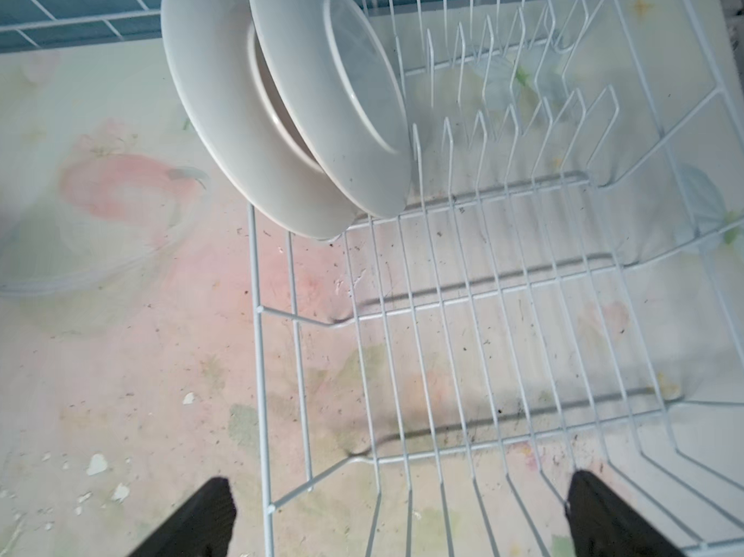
Q: What lateral offset separates the dish rack at x=517, y=371 from the gripper's fingertips? No need to be exact.
A: Right 11 centimetres
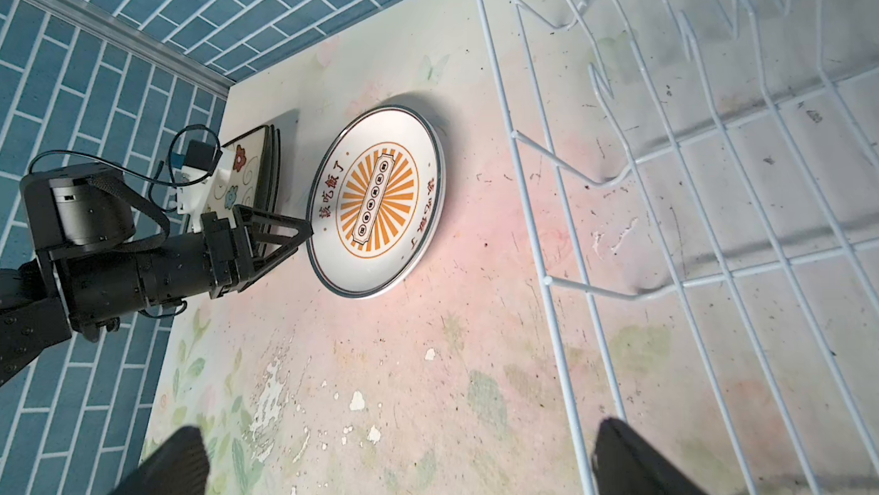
Q: What lateral offset separates the dish rack at x=748, y=32 from the gripper's fingertips? No need to be exact.
A: Right 24 centimetres
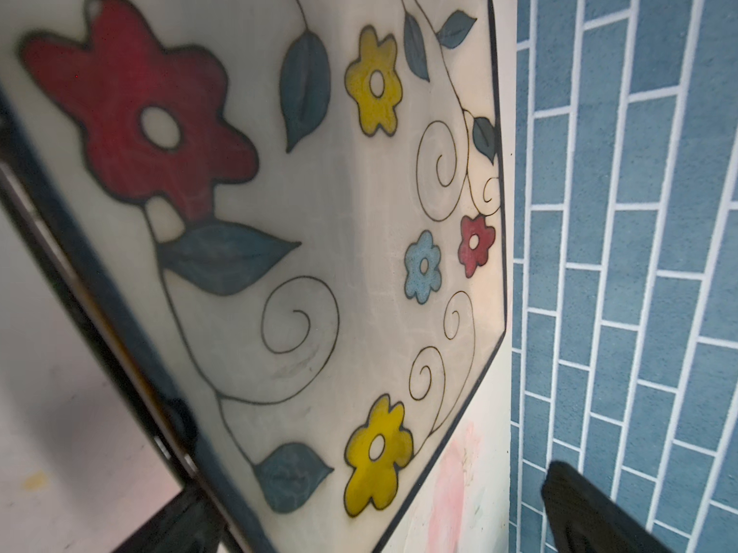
Q: What lateral offset separates the flowered plate at x=247, y=137 from the gripper's fingertips? No need to be exact.
A: Left 5 centimetres
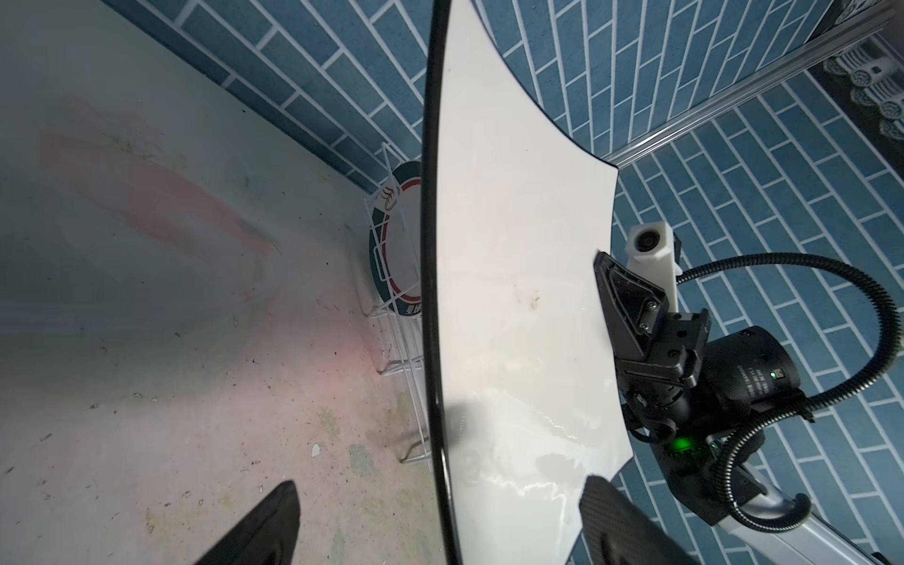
Q: What lateral offset separates the round plate at x=397, y=205 from the gripper's fingertips? No need to be exact.
A: Left 7 centimetres
